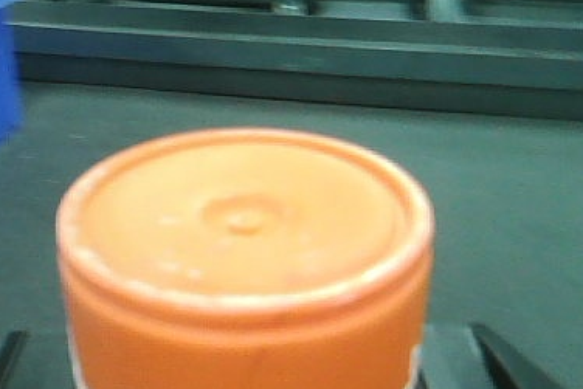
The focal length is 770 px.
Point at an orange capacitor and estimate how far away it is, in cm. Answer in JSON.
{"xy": [244, 335], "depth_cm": 7.8}
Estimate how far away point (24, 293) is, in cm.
61.8
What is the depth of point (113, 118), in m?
0.95
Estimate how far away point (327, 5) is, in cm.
175.4
